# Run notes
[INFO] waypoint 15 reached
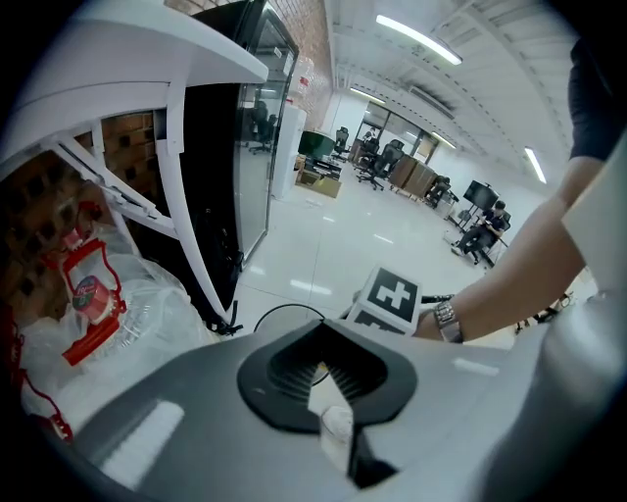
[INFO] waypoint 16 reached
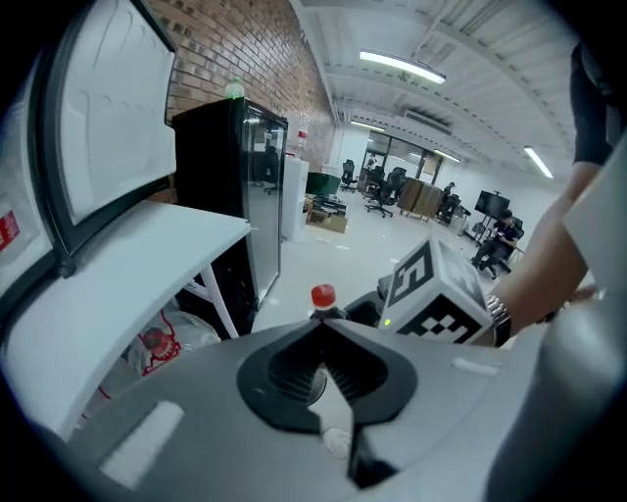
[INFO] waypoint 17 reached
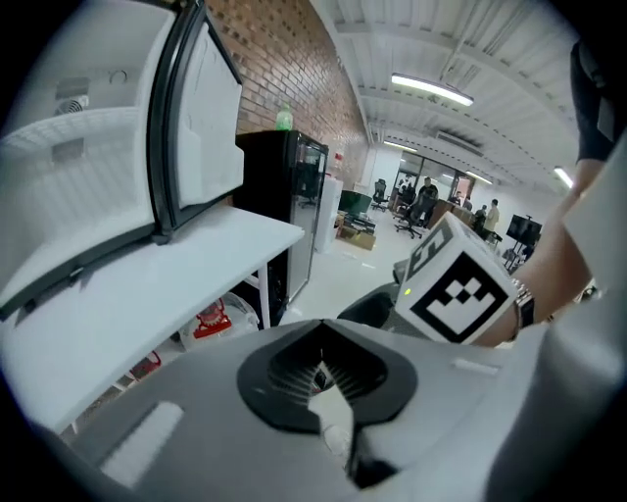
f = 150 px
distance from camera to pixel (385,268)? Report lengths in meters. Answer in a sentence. The distance between the lens and pixel (385,268) is 1.73 meters.
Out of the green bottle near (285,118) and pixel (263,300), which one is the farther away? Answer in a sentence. In this photo, of the green bottle near (285,118) and pixel (263,300), the more distant one is the green bottle near (285,118).
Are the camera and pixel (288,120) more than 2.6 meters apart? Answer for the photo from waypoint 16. No
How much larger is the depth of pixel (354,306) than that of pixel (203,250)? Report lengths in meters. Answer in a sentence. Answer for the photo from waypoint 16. Along the depth axis, pixel (354,306) lies beyond pixel (203,250) by 0.04 meters.
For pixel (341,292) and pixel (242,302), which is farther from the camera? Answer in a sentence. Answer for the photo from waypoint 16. Of pixel (341,292) and pixel (242,302), the one sitting further away is pixel (341,292).
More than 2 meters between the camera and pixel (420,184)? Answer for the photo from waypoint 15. Yes
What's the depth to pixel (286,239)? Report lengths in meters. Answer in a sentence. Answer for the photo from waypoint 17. Pixel (286,239) lies at roughly 0.33 meters from the camera.
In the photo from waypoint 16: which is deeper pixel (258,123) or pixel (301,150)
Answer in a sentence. Between pixel (258,123) and pixel (301,150), the one lying at greater depth is pixel (301,150).
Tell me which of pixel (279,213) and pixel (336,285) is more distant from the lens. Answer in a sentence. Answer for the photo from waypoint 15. Of pixel (279,213) and pixel (336,285), the one sitting further away is pixel (279,213).
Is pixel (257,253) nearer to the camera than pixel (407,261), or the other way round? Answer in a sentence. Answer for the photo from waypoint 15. Between pixel (407,261) and pixel (257,253), the one more in the foreground is pixel (257,253).
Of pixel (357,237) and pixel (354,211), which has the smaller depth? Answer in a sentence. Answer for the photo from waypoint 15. Pixel (357,237) and pixel (354,211) differ in depth, and the closer of them is pixel (357,237).
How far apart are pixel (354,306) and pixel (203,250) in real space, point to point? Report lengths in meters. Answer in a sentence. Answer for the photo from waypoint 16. Measured in 3D, the distance from pixel (354,306) to pixel (203,250) is 0.23 meters.
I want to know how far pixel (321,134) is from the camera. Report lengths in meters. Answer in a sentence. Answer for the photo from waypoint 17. The image puts pixel (321,134) at a depth of 1.47 meters.
